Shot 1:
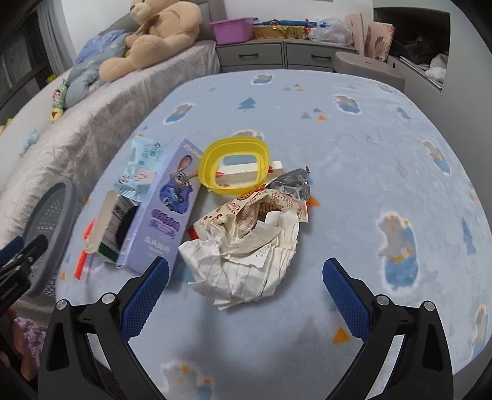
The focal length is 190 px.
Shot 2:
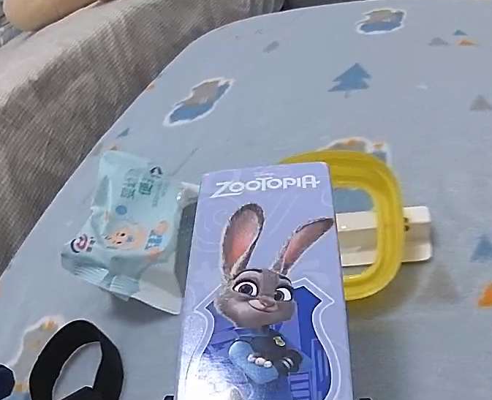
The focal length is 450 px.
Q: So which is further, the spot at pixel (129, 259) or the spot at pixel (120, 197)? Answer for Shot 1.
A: the spot at pixel (120, 197)
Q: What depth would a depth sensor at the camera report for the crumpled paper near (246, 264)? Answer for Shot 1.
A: approximately 12.5 centimetres
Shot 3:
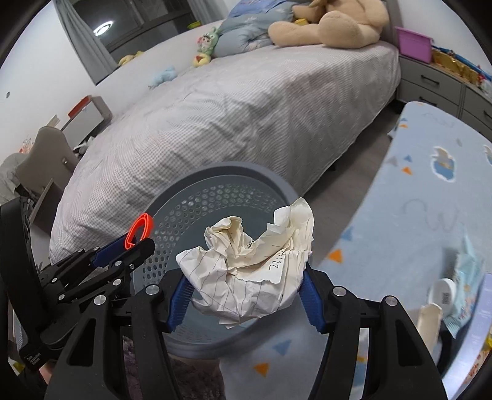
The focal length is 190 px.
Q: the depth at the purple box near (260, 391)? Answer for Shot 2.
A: approximately 9.6 centimetres
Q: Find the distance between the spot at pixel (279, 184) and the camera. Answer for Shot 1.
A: approximately 16.3 centimetres
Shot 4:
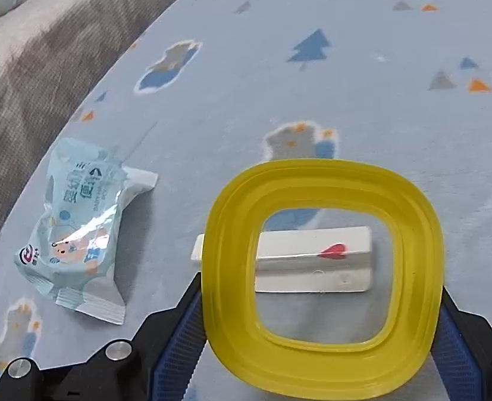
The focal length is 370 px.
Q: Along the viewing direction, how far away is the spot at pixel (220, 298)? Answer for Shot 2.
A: approximately 11.7 centimetres
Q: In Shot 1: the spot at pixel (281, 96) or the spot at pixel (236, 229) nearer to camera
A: the spot at pixel (236, 229)
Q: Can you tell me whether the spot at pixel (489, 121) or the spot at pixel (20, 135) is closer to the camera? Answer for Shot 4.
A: the spot at pixel (489, 121)
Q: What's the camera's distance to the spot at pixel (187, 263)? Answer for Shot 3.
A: approximately 9.2 centimetres
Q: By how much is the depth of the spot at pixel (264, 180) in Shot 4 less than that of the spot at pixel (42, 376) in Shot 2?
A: 10.6 centimetres
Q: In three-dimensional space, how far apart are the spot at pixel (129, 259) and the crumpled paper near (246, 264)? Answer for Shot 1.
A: approximately 9.0 centimetres
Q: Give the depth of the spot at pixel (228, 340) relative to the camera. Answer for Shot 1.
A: approximately 12.3 centimetres
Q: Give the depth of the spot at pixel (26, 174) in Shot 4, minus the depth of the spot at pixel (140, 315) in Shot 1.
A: 49.6 centimetres
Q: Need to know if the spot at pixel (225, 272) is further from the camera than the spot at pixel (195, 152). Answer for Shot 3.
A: no
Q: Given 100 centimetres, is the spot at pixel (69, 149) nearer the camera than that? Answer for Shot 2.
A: yes
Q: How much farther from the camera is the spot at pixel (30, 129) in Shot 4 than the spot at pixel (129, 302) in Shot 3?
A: 48.8 centimetres
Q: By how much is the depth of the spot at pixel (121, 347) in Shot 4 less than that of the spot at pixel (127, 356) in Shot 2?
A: 14.2 centimetres
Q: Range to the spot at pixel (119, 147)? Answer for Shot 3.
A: approximately 41.9 centimetres
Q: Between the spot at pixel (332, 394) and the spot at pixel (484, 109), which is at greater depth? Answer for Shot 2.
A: the spot at pixel (484, 109)
